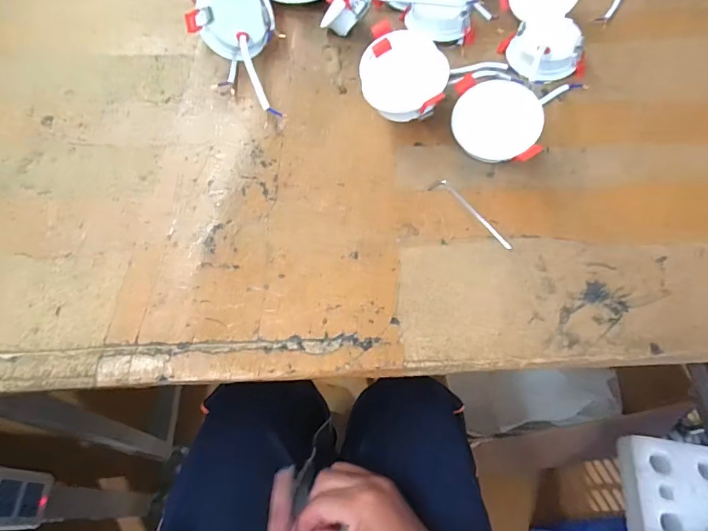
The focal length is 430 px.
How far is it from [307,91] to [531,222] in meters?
0.250

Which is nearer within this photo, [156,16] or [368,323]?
[368,323]

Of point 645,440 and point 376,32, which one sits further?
point 645,440

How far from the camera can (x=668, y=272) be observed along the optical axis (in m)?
0.328

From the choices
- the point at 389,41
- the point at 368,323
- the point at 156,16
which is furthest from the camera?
the point at 156,16

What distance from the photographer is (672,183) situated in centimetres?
36.5

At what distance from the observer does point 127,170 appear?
37.4 cm

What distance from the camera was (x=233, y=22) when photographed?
421 mm

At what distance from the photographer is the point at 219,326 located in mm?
301

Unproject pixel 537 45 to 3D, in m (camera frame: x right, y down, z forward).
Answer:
(0.186, -0.222, 0.431)

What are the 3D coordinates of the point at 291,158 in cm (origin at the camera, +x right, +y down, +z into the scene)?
(-5.6, -9.6, 38.3)

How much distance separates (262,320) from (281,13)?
38.3 centimetres

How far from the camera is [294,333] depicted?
300mm

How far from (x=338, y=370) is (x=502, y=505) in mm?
844

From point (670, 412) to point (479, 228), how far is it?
0.722 meters

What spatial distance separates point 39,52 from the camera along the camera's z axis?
1.533 ft

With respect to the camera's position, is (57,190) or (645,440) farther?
(645,440)

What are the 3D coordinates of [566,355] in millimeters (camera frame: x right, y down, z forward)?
(147, 62, 298)

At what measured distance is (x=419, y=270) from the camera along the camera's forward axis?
0.329 metres

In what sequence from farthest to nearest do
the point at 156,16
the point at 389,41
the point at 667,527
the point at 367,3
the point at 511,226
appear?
the point at 667,527 → the point at 156,16 → the point at 367,3 → the point at 389,41 → the point at 511,226

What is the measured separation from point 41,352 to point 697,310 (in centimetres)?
46.1

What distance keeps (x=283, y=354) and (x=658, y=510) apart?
1.794 ft

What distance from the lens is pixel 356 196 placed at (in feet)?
1.203
